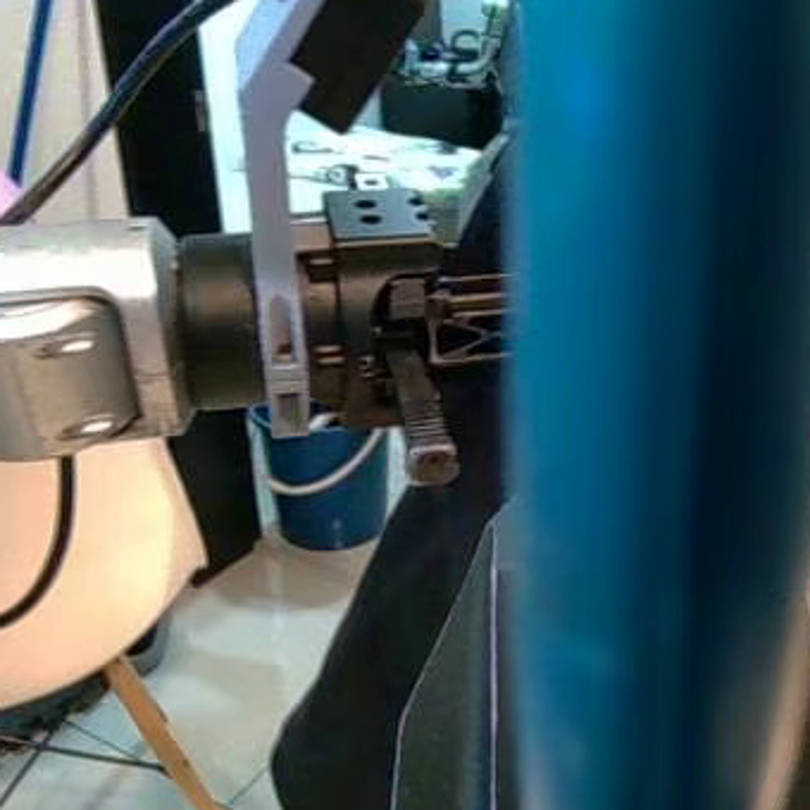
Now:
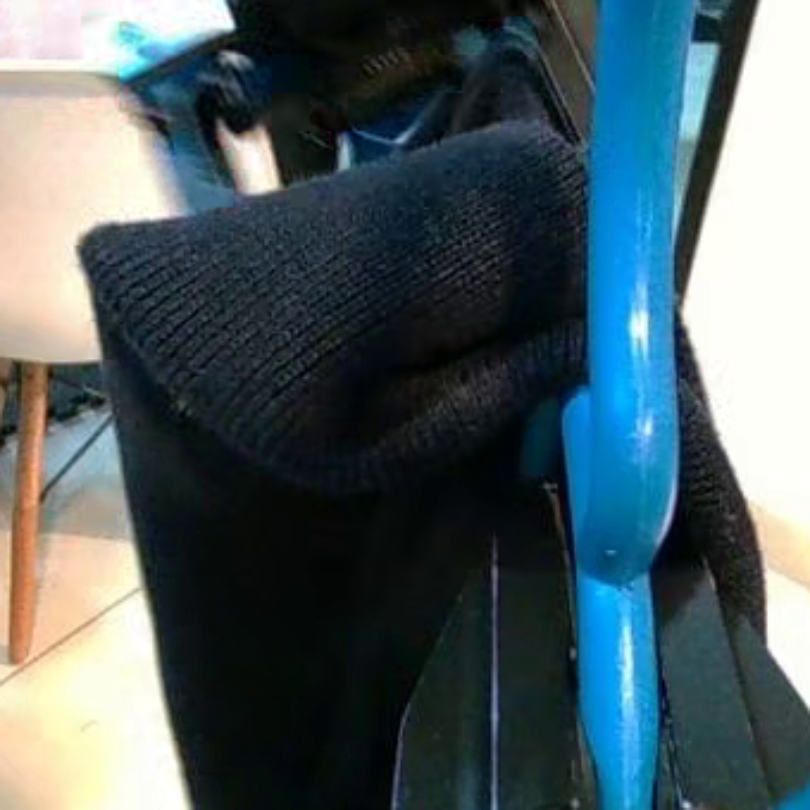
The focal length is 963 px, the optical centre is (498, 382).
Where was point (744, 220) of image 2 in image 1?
hidden
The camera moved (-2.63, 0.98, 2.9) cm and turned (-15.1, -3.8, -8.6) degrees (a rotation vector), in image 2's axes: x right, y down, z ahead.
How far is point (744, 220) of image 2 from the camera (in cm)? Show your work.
Match in image 1: hidden, so can't triangulate
Depth by eye ≈ 92.9 cm
